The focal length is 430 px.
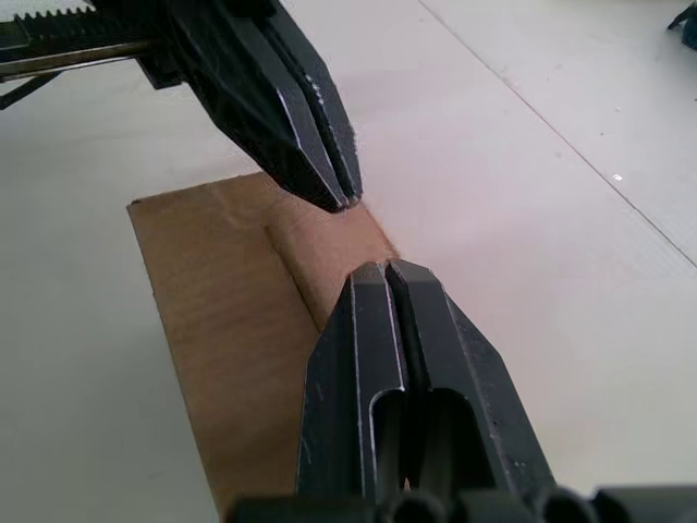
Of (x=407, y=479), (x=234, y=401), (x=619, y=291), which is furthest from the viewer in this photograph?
(x=619, y=291)

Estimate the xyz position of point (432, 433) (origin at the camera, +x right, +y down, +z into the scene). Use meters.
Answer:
(0.012, 0.026, 0.063)

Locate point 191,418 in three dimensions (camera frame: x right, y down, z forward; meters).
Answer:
(-0.038, 0.039, 0.102)

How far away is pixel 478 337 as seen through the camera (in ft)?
0.229

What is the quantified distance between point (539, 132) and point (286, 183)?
0.752 feet

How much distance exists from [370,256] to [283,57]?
5.9 cm

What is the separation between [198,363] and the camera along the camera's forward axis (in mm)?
106

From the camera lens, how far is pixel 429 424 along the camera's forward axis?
62mm

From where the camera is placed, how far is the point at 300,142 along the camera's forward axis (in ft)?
0.339

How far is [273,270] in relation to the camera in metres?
0.117

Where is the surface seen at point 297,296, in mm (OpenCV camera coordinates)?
(-14, 10, 114)

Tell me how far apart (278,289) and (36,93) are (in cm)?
22.7

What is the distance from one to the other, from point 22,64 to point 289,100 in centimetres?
7.1

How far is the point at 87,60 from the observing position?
0.385ft

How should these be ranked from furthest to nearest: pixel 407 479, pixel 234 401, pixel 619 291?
pixel 619 291
pixel 234 401
pixel 407 479

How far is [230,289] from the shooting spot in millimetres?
114

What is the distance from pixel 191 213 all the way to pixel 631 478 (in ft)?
0.598

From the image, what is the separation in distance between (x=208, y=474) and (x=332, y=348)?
0.052 metres

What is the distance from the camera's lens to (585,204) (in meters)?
0.243

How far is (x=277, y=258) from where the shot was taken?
0.119 metres

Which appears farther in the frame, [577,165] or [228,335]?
[577,165]

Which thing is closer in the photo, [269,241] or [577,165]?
[269,241]

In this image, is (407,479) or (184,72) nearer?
(407,479)
